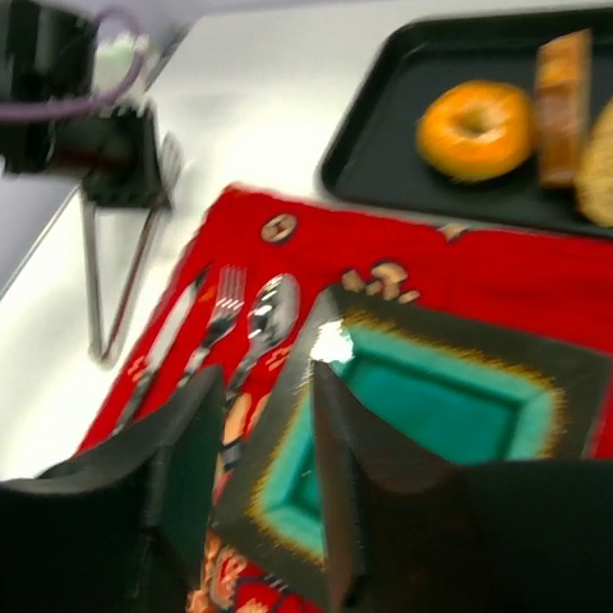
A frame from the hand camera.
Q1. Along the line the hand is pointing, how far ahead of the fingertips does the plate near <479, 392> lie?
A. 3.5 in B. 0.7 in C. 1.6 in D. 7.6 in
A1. A

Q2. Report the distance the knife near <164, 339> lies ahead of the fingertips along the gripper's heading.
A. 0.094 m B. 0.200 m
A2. B

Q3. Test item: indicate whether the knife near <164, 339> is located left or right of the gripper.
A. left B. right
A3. A

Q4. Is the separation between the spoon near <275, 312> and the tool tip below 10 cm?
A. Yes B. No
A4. B

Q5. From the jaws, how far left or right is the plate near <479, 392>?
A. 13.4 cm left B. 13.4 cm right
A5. B

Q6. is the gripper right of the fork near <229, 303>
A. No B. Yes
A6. B

